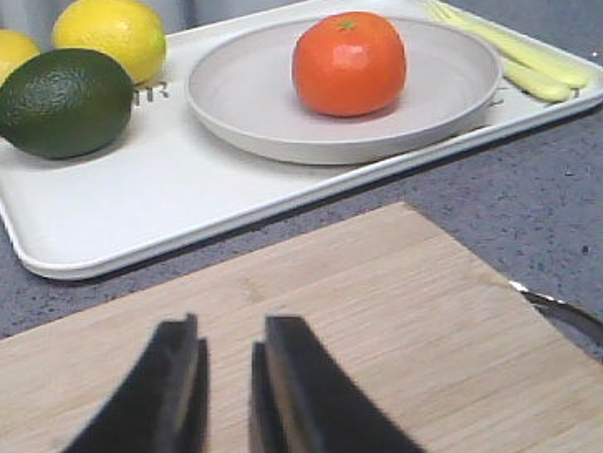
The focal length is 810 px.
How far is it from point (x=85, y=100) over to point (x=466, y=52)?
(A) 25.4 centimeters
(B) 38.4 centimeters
A
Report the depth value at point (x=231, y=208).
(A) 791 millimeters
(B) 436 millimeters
B
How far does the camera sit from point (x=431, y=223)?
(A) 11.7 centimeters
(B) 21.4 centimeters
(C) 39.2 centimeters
C
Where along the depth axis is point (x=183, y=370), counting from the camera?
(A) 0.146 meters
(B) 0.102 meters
B
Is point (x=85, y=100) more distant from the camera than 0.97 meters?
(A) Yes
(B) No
B
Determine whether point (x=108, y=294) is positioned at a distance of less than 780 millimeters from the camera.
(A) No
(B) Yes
B
